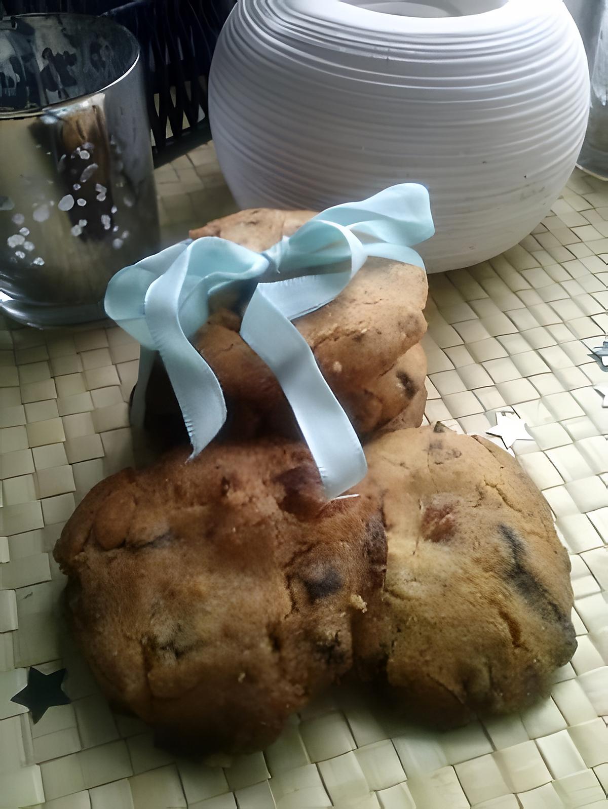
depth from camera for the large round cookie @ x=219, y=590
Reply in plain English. Roughly 260 millimeters.
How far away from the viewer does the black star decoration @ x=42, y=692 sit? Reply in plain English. 277 millimeters.
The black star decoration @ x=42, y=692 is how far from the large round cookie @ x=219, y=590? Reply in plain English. That's roughly 56 millimeters.
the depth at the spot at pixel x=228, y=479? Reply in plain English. I'd estimate 273 millimeters.
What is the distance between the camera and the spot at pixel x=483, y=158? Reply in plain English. Depth: 342 millimeters.
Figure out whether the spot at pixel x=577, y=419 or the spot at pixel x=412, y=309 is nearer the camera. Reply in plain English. Looks like the spot at pixel x=412, y=309.
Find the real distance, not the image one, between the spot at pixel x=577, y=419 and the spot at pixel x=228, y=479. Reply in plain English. The distance is about 131 millimeters.
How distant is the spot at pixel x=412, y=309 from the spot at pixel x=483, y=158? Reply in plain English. About 76 millimeters apart.
